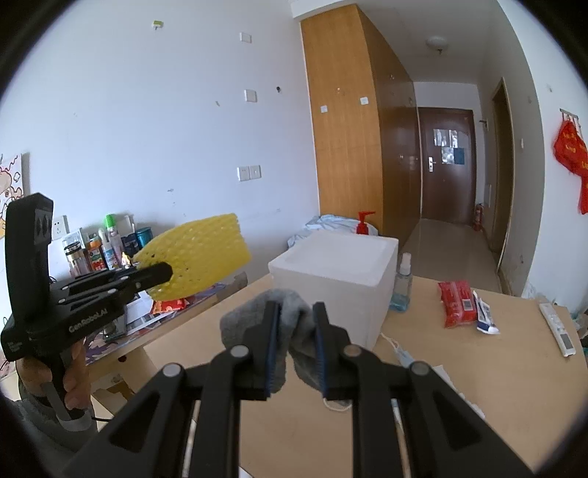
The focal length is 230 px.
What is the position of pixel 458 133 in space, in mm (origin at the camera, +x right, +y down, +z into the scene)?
(2682, -1922, 2588)

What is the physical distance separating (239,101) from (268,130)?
0.985ft

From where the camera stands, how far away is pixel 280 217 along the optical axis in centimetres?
161.6

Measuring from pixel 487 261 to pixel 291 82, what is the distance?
8.933ft

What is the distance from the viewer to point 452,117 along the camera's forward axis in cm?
253.6

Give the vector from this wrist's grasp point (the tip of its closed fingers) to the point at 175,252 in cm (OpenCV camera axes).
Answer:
(-11.0, -3.5, 5.7)

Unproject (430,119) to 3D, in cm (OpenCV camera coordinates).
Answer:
(228.2, -220.1, 279.4)

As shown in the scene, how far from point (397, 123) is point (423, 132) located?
1805 millimetres

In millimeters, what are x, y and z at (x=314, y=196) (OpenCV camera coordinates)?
(164, -465, 1890)

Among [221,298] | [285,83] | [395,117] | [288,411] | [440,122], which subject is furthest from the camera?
[440,122]

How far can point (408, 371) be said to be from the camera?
62mm

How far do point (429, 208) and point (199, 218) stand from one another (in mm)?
3724

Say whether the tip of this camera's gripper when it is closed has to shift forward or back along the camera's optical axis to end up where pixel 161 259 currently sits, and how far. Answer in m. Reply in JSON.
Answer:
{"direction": "forward", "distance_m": 0.052}

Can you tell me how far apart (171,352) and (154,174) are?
0.86m

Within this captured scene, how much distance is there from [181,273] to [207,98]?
4.005ft

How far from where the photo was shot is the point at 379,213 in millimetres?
1667

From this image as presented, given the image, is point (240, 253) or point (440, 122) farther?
point (440, 122)

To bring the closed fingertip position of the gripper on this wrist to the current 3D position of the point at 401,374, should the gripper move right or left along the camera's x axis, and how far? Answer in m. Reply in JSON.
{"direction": "right", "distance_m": 0.036}

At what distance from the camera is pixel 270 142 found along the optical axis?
1.40 metres

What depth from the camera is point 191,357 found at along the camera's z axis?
364mm

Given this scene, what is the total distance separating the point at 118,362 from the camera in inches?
14.35

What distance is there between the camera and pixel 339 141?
1635 mm

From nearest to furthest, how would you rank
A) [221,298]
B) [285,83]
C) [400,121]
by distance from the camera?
1. [221,298]
2. [285,83]
3. [400,121]

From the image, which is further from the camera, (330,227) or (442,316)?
(330,227)

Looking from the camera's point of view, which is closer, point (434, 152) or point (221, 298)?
point (221, 298)

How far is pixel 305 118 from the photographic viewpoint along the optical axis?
5.339ft

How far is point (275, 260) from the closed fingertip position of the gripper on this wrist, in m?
0.24
